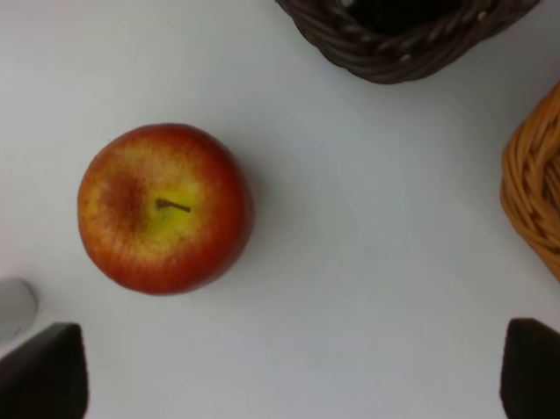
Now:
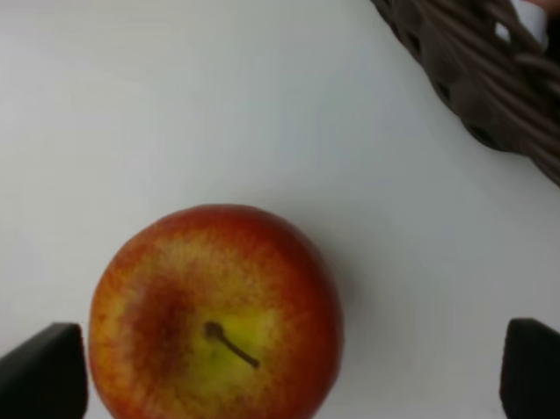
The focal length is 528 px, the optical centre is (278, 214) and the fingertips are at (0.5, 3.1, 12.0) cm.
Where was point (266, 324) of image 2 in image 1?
[194, 192]
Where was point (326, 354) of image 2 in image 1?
[236, 207]
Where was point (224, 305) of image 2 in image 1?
[165, 185]
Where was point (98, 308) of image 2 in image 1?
[83, 197]
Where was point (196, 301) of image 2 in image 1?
[147, 185]
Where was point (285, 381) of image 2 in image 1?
[209, 224]
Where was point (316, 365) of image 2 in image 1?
[229, 213]
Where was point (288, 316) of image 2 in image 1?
[207, 185]
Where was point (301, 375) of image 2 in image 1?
[219, 219]
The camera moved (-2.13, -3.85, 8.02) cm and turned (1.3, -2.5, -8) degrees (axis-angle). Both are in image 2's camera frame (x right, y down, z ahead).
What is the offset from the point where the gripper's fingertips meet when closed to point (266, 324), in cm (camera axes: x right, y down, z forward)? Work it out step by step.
In image 1: (194, 192)
Lens distortion: small
Without the rotation = (194, 192) rotated by (-1.3, 2.5, 8) degrees = (220, 194)
Disparity in y = 194 - 324 = -130 px
Pixels from centre = 194 - 214 = -20 px
Depth = (focal length × move down - pixels from centre × move ahead) / disparity = (528 × (-3.85) - (-20) × 8.02) / (-130) = (-2032.8 - (-160.4)) / (-130) = -1872.4 / (-130) = 14.4 cm
Right of the camera = (x - centre x) × depth / focal length = (266 - 278) × 14.4 / 528 = -0.3 cm
Down from the camera = (y - centre y) × depth / focal length = (324 - 214) × 14.4 / 528 = 3.0 cm
Offset = (right, down, depth) - fingertips = (-0.3, 3.0, 14.4) - (0.5, 3.1, 12.0) = (-0.8, -0.1, 2.4) cm
Would the fingertips close on that exact spot? no
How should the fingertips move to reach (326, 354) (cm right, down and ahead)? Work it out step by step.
In image 1: (236, 207)
Lens distortion: small
Without the rotation = (236, 207) rotated by (-1.3, 2.5, 8) degrees = (260, 215)
Disparity in y = 215 - 354 = -139 px
Pixels from centre = 215 - 214 = 1 px
Depth = (focal length × move down - pixels from centre × move ahead) / disparity = (528 × (-3.85) - 1 × 8.02) / (-139) = (-2032.8 - 8.02) / (-139) = -2040.82 / (-139) = 14.7 cm
Right of the camera = (x - centre x) × depth / focal length = (326 - 278) × 14.7 / 528 = 1.3 cm
Down from the camera = (y - centre y) × depth / focal length = (354 - 214) × 14.7 / 528 = 3.9 cm
Offset = (right, down, depth) - fingertips = (1.3, 3.9, 14.7) - (0.5, 3.1, 12.0) = (0.8, 0.8, 2.7) cm
Would the fingertips close on that exact spot? no
